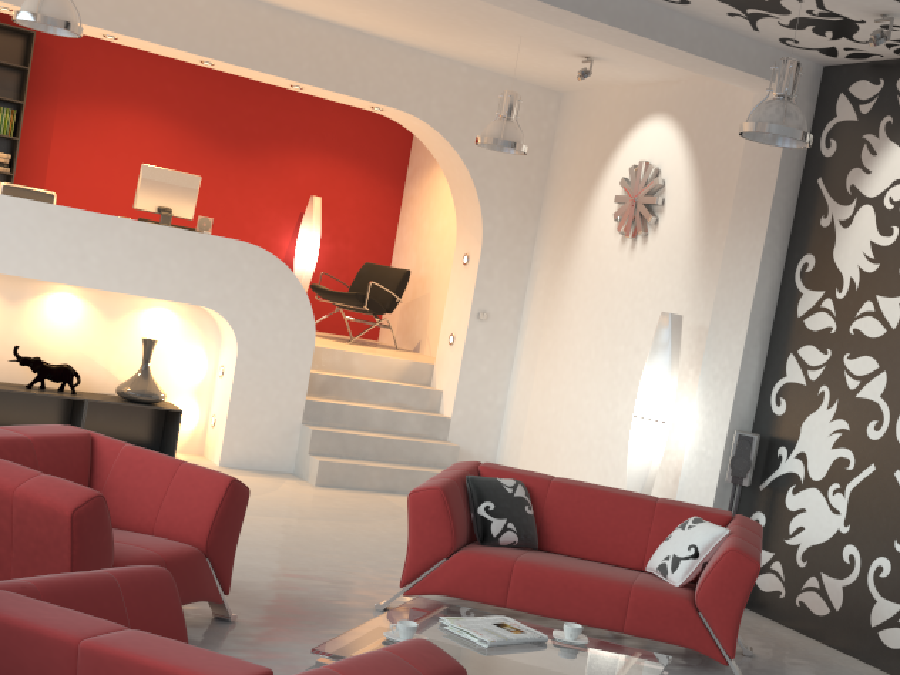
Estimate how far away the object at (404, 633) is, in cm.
485.1
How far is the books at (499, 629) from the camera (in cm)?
518.2
